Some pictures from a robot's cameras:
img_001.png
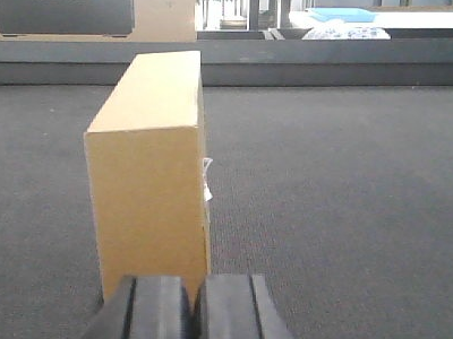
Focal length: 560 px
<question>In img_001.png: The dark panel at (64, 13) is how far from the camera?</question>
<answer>96.7 cm</answer>
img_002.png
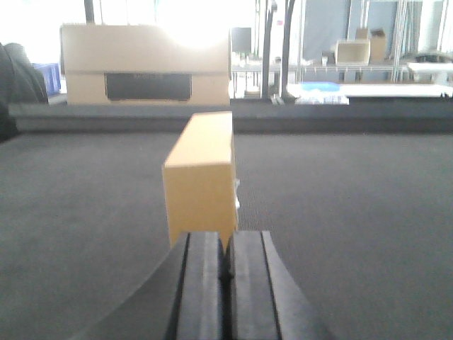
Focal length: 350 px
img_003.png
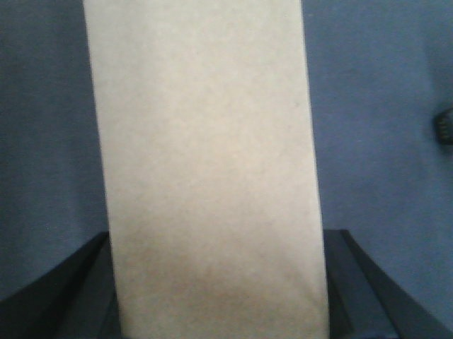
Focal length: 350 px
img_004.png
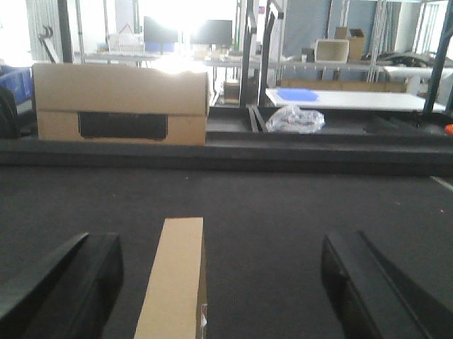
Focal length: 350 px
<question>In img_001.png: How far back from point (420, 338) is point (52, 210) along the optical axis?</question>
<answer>15.4 cm</answer>
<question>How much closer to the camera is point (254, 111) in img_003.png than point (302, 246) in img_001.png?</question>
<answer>38.3 cm</answer>
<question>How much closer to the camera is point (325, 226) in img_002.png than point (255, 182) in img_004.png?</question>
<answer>48.7 cm</answer>
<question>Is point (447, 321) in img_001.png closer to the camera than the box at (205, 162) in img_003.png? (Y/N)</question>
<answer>N</answer>
